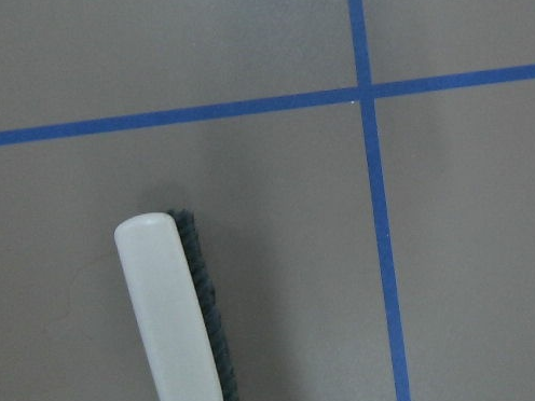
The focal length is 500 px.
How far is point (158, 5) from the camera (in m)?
0.353
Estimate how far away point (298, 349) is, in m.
0.352
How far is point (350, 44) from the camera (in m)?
0.350
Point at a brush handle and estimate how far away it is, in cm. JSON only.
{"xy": [148, 243], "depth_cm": 30.0}
